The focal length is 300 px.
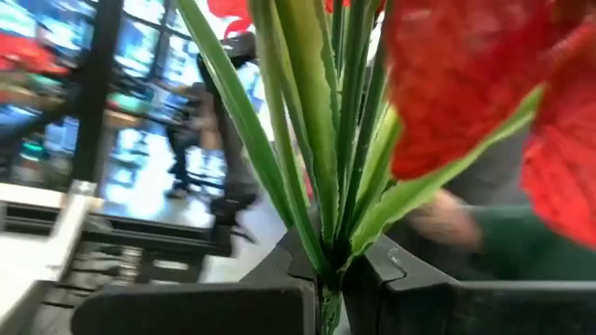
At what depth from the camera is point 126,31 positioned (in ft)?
1.527

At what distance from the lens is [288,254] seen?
70 mm

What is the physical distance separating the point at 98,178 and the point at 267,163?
0.523m

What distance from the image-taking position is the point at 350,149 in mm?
72

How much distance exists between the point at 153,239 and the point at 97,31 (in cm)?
35.1

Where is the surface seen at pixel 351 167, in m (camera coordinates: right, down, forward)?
(0.012, -0.001, 0.073)

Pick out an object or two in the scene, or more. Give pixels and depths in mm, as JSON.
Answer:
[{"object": "red spray", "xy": [466, 85], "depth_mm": 58}]

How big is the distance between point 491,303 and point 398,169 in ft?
0.125

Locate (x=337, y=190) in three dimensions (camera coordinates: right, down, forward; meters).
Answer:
(0.009, 0.005, 0.075)

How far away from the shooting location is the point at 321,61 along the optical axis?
66 millimetres

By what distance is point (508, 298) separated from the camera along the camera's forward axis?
35mm

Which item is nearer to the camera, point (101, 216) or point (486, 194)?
point (101, 216)

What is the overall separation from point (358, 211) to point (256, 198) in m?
0.524

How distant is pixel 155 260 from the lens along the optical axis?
550mm

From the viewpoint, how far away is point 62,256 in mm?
426

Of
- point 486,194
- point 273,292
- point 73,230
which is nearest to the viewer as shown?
point 273,292

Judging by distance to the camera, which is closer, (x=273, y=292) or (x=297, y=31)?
(x=273, y=292)

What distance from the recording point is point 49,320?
0.376 meters
